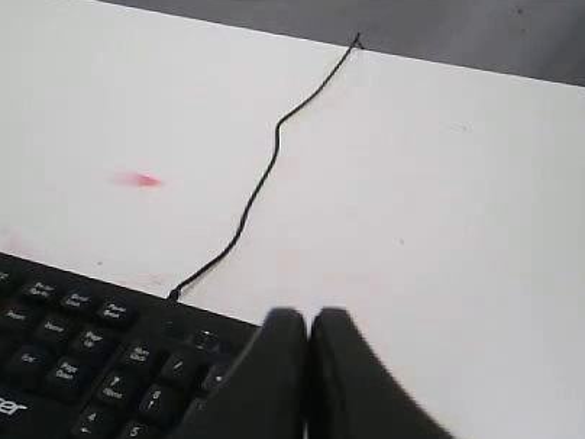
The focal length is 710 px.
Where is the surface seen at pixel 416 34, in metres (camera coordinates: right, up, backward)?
(0.223, 0.333, -1.272)

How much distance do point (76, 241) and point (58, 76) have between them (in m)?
0.223

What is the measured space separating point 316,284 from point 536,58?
1.016m

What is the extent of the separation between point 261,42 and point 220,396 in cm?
62.7

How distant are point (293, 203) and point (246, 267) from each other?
0.074 metres

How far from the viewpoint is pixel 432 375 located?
37.1 cm

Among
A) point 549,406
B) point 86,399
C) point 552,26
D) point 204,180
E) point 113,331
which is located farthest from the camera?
point 552,26

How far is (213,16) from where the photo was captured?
129.1 cm

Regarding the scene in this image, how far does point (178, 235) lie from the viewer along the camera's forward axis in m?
0.437

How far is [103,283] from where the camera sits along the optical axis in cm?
35.3

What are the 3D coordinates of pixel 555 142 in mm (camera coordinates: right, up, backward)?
(216, 63, -586)

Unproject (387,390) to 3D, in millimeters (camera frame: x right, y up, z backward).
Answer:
(12, -21, -88)

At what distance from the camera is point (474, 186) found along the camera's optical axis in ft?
1.706

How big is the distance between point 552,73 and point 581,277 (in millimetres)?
937

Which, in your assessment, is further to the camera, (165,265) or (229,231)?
(229,231)

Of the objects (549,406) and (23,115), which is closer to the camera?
(549,406)

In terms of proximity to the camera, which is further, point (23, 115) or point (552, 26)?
point (552, 26)

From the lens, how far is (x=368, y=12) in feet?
4.116

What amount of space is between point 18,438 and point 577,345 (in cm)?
29.1

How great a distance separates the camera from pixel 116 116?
0.544 metres

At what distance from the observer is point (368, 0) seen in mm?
1242

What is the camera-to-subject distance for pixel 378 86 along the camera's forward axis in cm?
63.8

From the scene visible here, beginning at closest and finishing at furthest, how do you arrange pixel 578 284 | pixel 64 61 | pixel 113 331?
pixel 113 331 → pixel 578 284 → pixel 64 61
